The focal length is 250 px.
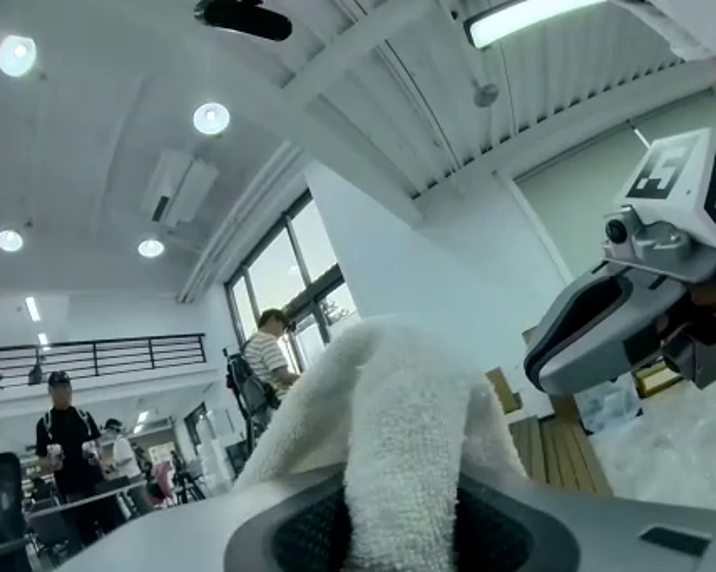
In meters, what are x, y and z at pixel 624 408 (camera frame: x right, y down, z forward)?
(2.162, 0.893, 1.210)

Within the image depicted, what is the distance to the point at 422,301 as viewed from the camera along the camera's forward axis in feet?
10.09

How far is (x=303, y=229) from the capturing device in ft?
16.45

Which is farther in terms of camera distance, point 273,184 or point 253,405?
point 273,184

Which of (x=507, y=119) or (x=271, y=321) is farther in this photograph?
(x=507, y=119)

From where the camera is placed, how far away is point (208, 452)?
5587 millimetres

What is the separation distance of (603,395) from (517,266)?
61.86 inches

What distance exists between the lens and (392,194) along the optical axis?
263.2 cm

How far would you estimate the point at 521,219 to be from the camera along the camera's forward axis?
250.7 centimetres

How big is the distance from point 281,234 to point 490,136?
423.6cm

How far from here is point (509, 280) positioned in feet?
8.21

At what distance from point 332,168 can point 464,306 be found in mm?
1994

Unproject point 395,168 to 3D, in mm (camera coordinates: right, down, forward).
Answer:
(375, -1285, 2686)

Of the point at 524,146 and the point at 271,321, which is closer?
the point at 271,321

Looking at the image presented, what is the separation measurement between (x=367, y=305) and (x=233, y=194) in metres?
4.06

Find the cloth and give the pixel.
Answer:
[404,434]

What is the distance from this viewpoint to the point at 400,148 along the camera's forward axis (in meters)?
2.44

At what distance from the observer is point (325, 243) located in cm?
461.6
